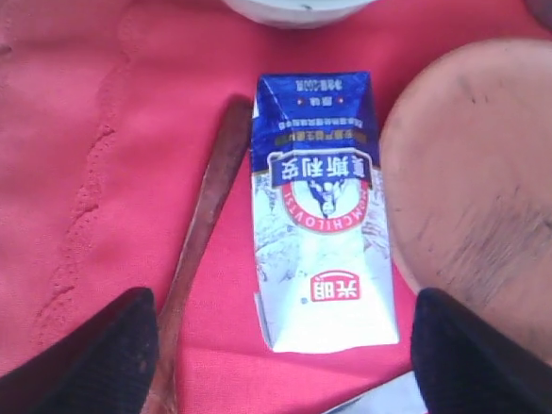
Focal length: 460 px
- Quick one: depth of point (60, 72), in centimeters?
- approximately 21.5 centimeters
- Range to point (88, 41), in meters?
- approximately 0.219 meters
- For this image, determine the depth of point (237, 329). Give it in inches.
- approximately 7.8 inches
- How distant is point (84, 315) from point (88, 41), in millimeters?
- approximately 125 millimeters
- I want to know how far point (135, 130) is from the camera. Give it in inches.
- approximately 8.4 inches
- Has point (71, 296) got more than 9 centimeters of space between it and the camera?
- yes
